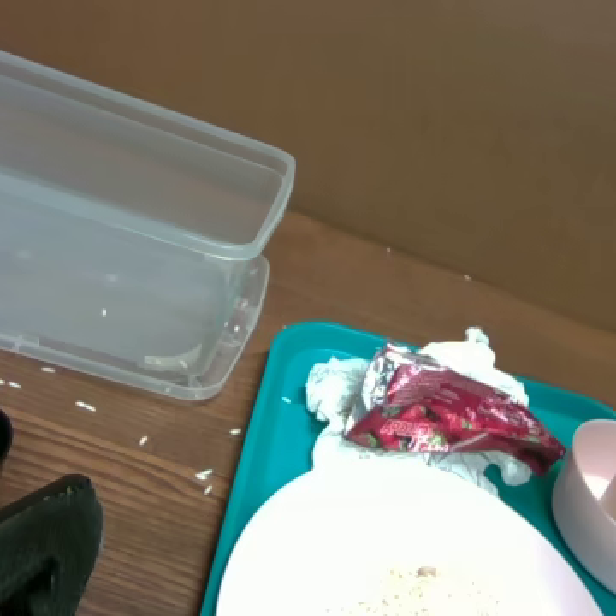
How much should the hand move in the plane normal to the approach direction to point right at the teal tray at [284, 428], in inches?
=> To center the teal tray at [284, 428] on the tool axis, the gripper moves 2.0 in to the left and 5.4 in down.
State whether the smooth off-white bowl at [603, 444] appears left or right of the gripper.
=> right
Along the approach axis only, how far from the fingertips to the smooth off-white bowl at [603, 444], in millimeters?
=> 205 mm from the fingertips.
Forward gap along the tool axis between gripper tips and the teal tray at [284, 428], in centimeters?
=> The teal tray at [284, 428]: 19.6 cm.
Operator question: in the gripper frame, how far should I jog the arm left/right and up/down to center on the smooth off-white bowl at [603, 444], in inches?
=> Move 5.8 in to the right and 6.2 in down.
